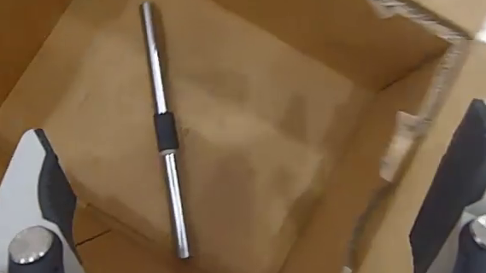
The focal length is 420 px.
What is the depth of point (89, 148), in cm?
35.3
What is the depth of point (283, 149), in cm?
36.1
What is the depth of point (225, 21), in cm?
37.8
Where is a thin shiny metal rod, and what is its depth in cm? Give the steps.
Location: (164, 120)
Endpoints: (146, 1), (185, 258)
Size in the image = √((185 − 146)² + (258 − 1)²) = 260 px
Physical size ≈ 22.0 cm
Depth = focal length × physical size ÷ size in the image = 420 × 22.0 ÷ 260 = 35.5 cm
